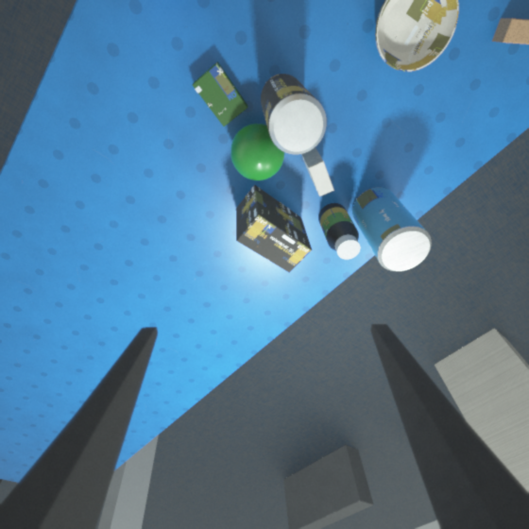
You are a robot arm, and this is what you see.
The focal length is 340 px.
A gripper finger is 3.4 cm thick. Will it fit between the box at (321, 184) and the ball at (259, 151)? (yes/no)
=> No
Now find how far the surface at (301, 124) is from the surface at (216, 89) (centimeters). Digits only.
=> 14.1
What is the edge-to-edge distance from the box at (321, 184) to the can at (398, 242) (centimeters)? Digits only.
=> 7.3
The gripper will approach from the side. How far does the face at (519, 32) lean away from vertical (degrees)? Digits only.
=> 90
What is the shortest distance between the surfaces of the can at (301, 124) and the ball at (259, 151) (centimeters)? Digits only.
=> 0.4
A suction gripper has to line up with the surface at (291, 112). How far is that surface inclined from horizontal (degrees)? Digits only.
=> 0
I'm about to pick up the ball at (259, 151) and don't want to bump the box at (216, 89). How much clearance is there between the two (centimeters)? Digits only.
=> 1.5
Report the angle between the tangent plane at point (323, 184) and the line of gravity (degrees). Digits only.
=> 90
